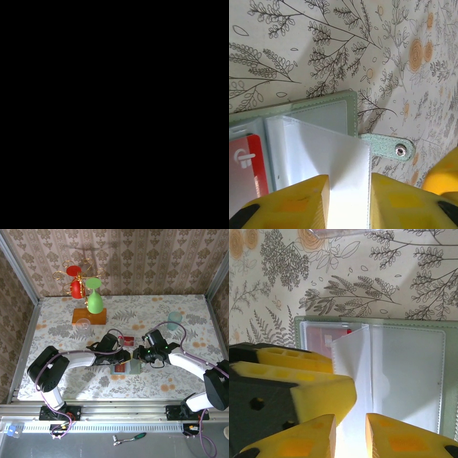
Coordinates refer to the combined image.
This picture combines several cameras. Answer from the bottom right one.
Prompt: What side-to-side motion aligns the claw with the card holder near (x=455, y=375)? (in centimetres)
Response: 6 cm to the right

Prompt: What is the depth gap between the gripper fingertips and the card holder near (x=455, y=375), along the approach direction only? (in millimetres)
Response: 39 mm

